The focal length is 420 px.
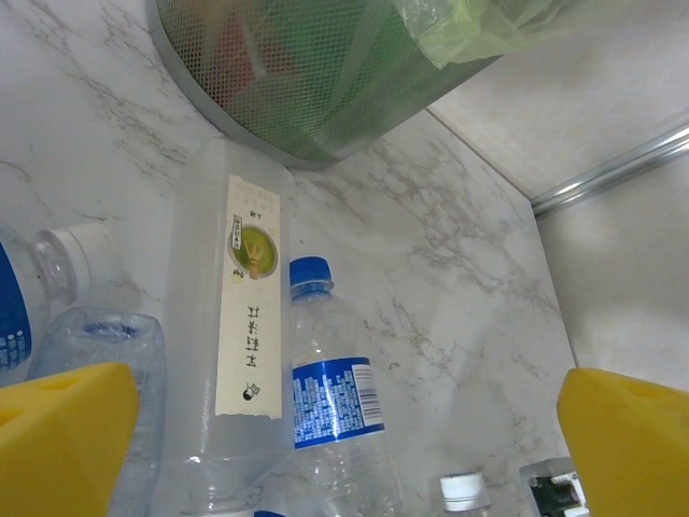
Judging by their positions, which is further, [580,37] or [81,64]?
[580,37]

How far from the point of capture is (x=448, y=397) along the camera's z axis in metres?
0.381

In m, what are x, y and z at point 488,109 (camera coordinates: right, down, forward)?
(0.216, -0.219, 0.623)

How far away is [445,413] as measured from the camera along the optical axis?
14.59 inches

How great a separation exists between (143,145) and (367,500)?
0.244 m

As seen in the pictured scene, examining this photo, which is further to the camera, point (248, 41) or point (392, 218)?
point (392, 218)

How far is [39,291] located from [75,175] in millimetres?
104

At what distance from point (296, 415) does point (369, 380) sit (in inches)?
1.82

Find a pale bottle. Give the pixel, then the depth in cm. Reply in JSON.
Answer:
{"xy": [242, 324], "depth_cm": 19.7}

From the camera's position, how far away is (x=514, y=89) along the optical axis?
59.2 cm

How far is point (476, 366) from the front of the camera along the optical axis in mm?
435

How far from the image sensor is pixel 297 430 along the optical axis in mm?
222

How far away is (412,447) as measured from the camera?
32.6cm

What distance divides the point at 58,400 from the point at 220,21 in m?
0.256

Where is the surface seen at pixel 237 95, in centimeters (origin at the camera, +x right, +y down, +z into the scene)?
(-7.3, -11.1, 28.9)

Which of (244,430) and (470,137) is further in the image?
(470,137)

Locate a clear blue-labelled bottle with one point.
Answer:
[328, 400]

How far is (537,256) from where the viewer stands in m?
0.697

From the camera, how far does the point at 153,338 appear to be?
18.0 cm
